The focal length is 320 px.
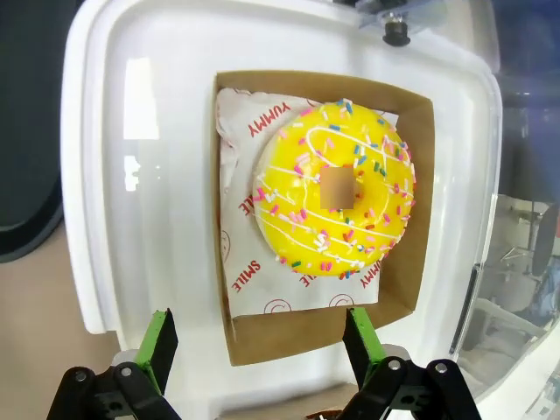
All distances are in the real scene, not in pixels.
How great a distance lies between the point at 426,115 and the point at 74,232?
0.658ft

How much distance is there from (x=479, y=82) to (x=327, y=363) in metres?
0.261

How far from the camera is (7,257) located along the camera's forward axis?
119 mm

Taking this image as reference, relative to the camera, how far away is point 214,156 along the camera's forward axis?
0.143 metres

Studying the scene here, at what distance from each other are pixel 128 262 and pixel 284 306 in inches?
3.82

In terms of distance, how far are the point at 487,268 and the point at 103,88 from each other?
33.4 centimetres

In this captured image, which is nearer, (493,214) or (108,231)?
(108,231)

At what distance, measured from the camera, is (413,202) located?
0.556 ft

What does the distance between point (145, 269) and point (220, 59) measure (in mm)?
117

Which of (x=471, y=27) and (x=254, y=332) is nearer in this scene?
(x=254, y=332)

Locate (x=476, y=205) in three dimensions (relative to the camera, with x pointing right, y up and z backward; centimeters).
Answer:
(17.5, 1.0, -24.5)

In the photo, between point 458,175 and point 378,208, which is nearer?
point 378,208

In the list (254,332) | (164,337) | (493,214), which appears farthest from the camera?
(493,214)

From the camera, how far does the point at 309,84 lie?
0.148 metres

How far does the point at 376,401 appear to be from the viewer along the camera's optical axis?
7.6 cm

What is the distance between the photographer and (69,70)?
105 mm

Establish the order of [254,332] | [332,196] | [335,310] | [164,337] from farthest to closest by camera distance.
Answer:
[335,310], [254,332], [332,196], [164,337]

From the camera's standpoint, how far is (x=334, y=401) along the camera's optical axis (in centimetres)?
20.8

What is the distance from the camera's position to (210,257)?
0.170 metres

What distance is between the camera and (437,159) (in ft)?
0.730

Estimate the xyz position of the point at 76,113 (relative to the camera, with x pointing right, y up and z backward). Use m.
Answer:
(-0.087, 0.044, -0.111)

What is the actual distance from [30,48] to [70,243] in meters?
0.106

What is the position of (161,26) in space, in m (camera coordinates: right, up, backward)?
(-0.059, 0.094, -0.130)
